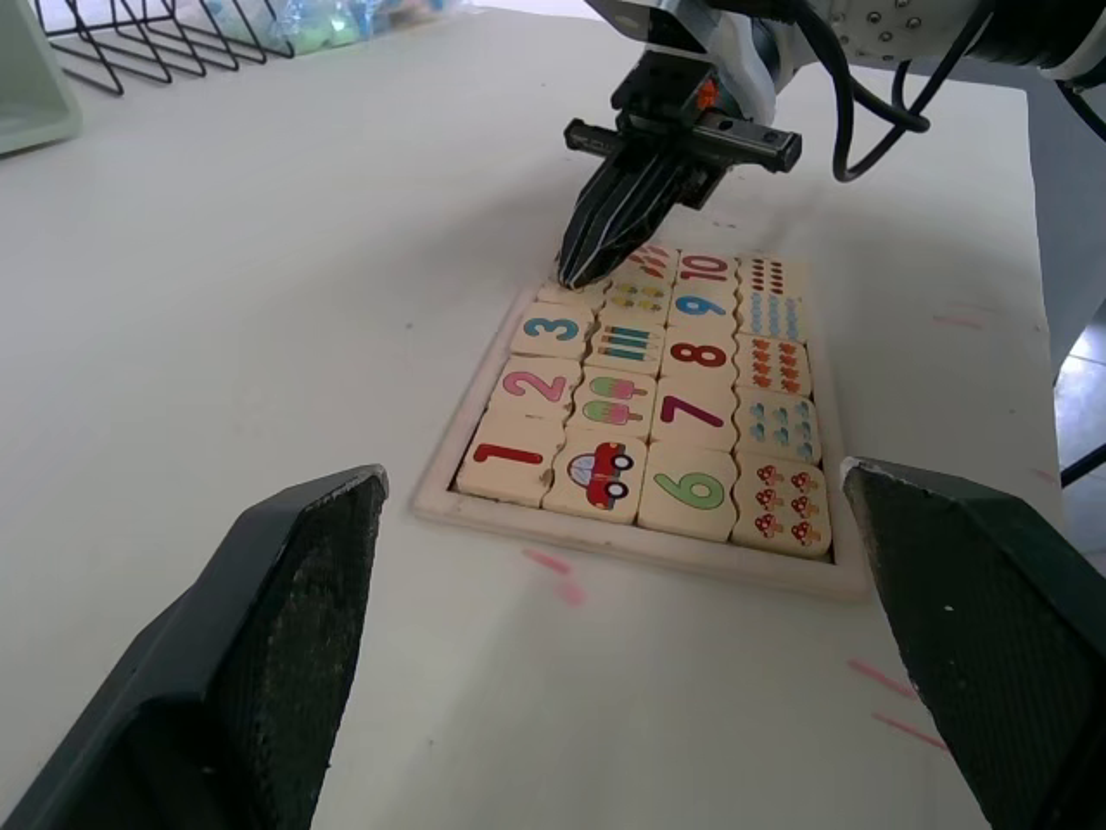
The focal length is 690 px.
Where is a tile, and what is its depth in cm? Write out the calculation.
Location: (688, 479)
Opposite edges: (643, 483), (729, 498)
Span in pixels = √((729 - 643)² + (498 - 483)²) = 87 px
Physical span ≈ 2.6 cm
Distance = focal length × physical span / span in pixels = 690 × 2.6 / 87 = 20.6 cm
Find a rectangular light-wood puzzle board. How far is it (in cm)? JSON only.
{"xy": [647, 415], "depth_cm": 23.4}
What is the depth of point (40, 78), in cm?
41.4
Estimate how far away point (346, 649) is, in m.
0.08
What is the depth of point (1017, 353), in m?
0.28
